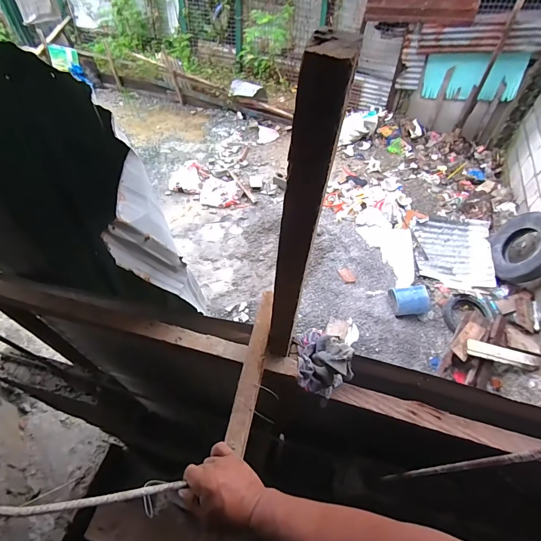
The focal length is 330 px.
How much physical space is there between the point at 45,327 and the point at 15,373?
0.635 feet

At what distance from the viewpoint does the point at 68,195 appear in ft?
2.953

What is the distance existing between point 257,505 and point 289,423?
93.6 centimetres

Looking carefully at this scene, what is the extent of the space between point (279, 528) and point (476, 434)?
504 millimetres

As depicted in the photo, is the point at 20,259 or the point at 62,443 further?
the point at 62,443

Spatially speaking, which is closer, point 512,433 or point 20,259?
point 512,433

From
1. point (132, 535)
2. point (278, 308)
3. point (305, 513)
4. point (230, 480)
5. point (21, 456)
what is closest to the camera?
point (305, 513)

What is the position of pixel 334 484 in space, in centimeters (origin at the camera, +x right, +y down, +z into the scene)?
(24.0, 79.9, 124.7)

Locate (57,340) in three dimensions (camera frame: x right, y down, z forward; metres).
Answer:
(-0.815, 0.267, 1.281)

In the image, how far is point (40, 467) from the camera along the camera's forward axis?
1969mm

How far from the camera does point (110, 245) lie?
534 millimetres

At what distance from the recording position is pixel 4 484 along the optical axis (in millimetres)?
1795

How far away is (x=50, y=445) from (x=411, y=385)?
7.285ft

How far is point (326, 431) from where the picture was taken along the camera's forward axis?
130.1 cm

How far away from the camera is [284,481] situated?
129.2 centimetres

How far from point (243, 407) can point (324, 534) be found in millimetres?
240

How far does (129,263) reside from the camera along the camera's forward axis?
0.578 meters

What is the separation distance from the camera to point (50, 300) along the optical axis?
75.3cm

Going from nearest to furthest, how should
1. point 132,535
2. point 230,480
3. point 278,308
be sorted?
point 230,480, point 278,308, point 132,535

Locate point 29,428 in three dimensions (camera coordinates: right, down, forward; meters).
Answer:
(-1.492, 0.979, 2.070)

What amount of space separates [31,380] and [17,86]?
0.834m

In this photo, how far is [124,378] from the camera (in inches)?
59.52

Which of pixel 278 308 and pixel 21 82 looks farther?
pixel 21 82
